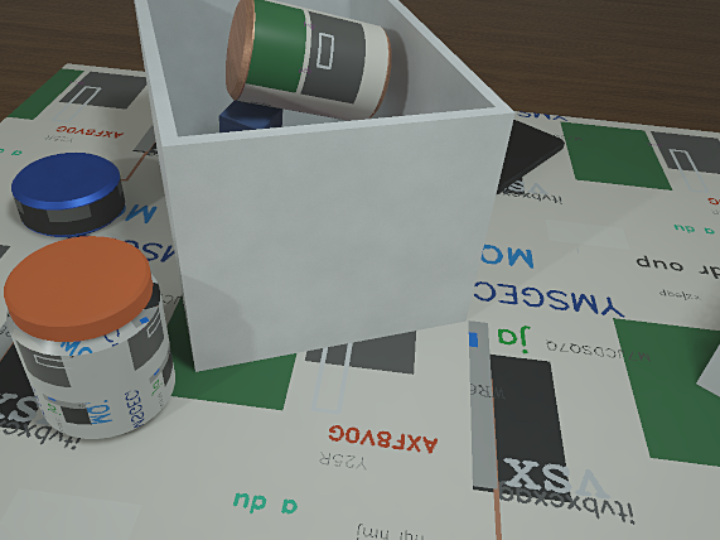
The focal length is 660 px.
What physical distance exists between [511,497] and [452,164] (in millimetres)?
199

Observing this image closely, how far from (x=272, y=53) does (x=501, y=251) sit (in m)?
0.250

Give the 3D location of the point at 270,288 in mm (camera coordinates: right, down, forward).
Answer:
(-56, 12, 413)

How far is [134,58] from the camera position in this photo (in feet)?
8.196

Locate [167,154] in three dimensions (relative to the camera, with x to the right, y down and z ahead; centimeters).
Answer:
(-9.8, -5.9, 33.5)

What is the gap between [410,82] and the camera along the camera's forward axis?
0.507 m

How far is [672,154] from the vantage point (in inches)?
28.21

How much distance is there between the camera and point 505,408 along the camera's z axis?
0.433m

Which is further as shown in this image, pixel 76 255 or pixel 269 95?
pixel 269 95

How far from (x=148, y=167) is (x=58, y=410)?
314 millimetres

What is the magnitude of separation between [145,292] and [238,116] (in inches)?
7.46

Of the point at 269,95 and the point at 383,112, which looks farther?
the point at 383,112

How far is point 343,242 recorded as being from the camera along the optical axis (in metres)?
0.408

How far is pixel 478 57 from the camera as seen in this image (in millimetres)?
2721

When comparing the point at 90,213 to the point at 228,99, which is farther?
the point at 228,99

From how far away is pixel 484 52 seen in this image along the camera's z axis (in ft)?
9.080

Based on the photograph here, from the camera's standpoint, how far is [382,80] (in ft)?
1.597
